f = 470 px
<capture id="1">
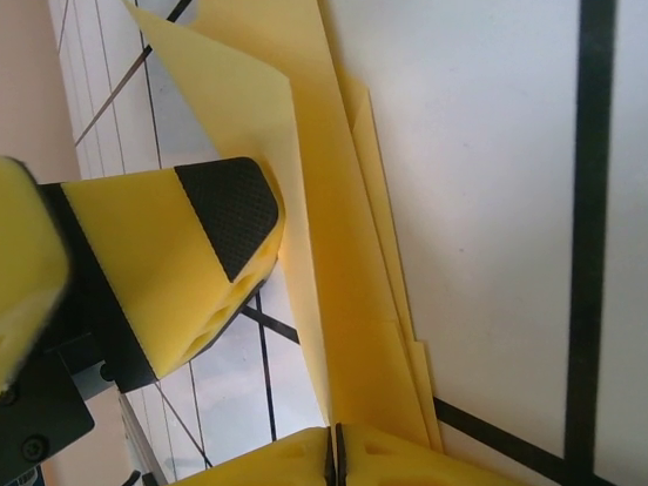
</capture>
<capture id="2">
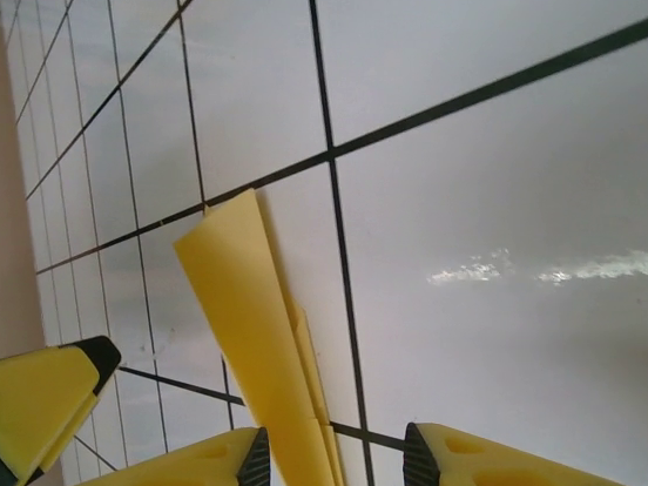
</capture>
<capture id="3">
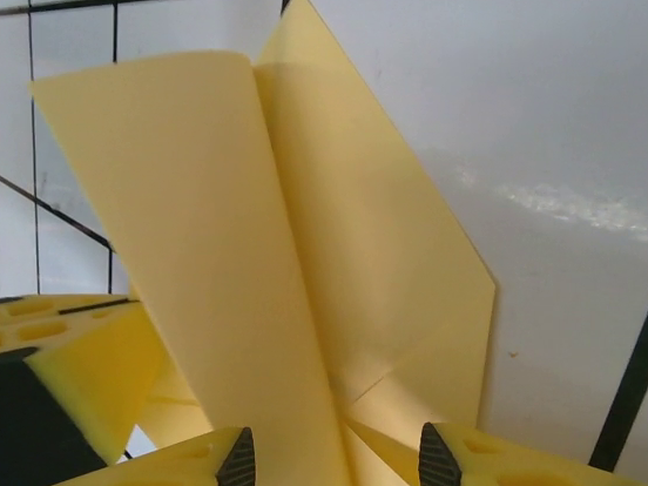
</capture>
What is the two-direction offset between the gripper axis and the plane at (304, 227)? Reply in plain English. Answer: Go 0.008 meters left and 0.029 meters up.
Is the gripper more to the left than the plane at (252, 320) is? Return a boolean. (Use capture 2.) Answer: False
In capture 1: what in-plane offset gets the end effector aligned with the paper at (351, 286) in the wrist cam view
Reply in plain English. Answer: 0.003 meters right and 0.031 meters up.
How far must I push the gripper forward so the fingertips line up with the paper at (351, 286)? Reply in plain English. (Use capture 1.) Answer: I'd say 0.011 meters.
